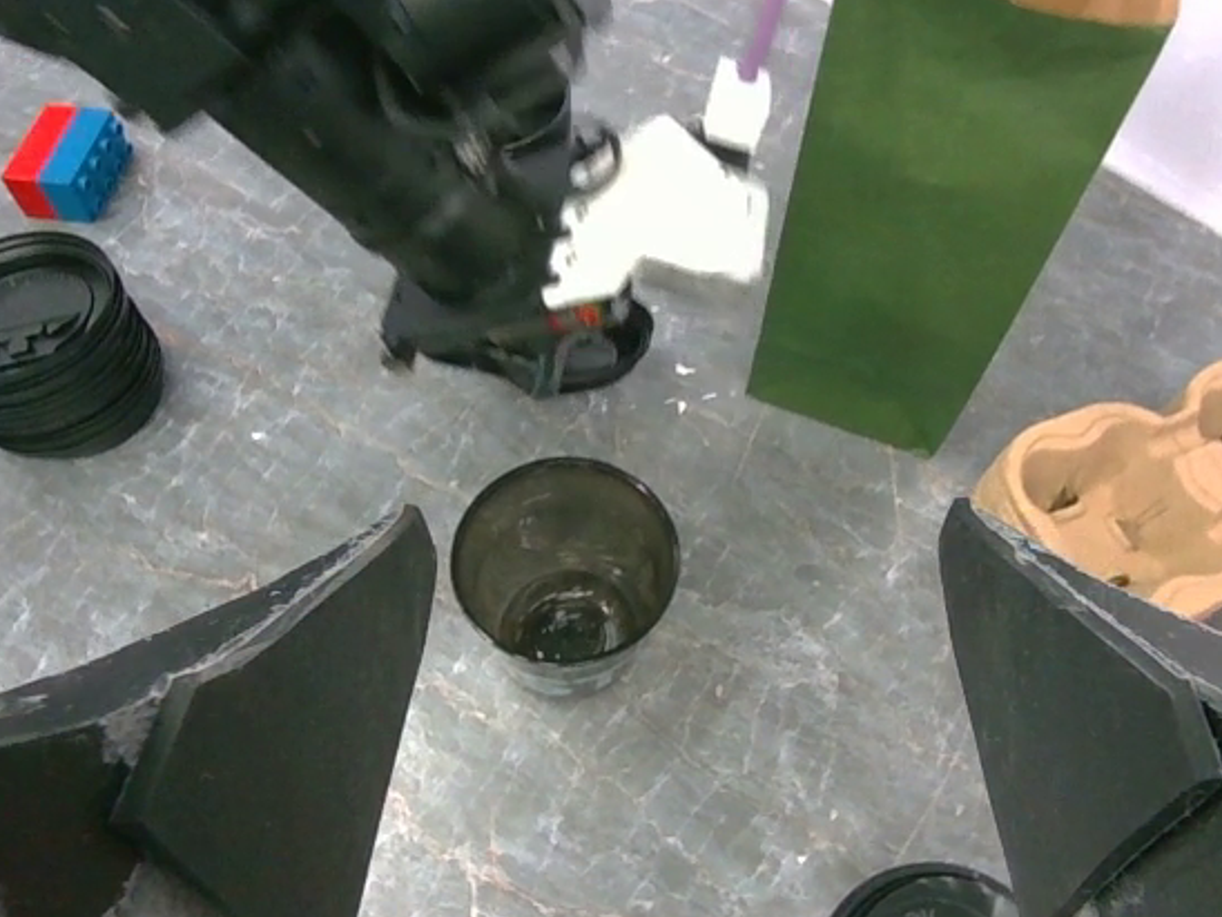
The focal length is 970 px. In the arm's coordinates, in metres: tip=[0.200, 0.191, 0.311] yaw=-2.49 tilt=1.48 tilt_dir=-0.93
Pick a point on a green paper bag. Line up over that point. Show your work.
Green paper bag: at (1004, 7)
Going straight down, the gripper lands at: (619, 867)
Offset right in the picture ~ 0.107 m
Offset up in the picture ~ 0.218 m
Picture right, in the arm's axes = (cos(yaw), sin(yaw)) = (cos(-2.49), sin(-2.49)) = (-0.795, -0.606)
Picture up, in the arm's axes = (-sin(yaw), cos(yaw)) = (0.606, -0.795)
Move = offset right * picture right + offset up * picture up = 0.107 * (-0.795, -0.606) + 0.218 * (0.606, -0.795) = (0.047, -0.238) m
Goal = tip + move = (0.200, 0.191) + (0.047, -0.238) = (0.247, -0.047) m
Length of the move = sqrt(0.047**2 + (-0.238)**2) = 0.243 m
Lined up to begin with (within 0.02 m)? 0.243 >= 0.02, so no
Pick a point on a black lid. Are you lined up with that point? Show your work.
Black lid: at (27, 342)
Going straight down, the gripper lands at: (619, 867)
Offset right in the picture ~ -0.279 m
Offset up in the picture ~ 0.203 m
Picture right, in the arm's axes = (cos(yaw), sin(yaw)) = (cos(-2.49), sin(-2.49)) = (-0.795, -0.606)
Picture up, in the arm's axes = (-sin(yaw), cos(yaw)) = (0.606, -0.795)
Move = offset right * picture right + offset up * picture up = -0.279 * (-0.795, -0.606) + 0.203 * (0.606, -0.795) = (0.345, 0.008) m
Goal = tip + move = (0.200, 0.191) + (0.345, 0.008) = (0.545, 0.199) m
Length of the move = sqrt(0.345**2 + 0.008**2) = 0.345 m
Lined up (within 0.02 m)? 0.345 >= 0.02, so no
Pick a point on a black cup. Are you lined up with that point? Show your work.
Black cup: at (565, 552)
Going straight down, the gripper lands at: (619, 867)
Offset right in the picture ~ -0.031 m
Offset up in the picture ~ 0.131 m
Picture right, in the arm's axes = (cos(yaw), sin(yaw)) = (cos(-2.49), sin(-2.49)) = (-0.795, -0.606)
Picture up, in the arm's axes = (-sin(yaw), cos(yaw)) = (0.606, -0.795)
Move = offset right * picture right + offset up * picture up = -0.031 * (-0.795, -0.606) + 0.131 * (0.606, -0.795) = (0.104, -0.085) m
Goal = tip + move = (0.200, 0.191) + (0.104, -0.085) = (0.304, 0.106) m
Length of the move = sqrt(0.104**2 + (-0.085)**2) = 0.134 m
Lined up (within 0.02 m)? 0.134 >= 0.02, so no
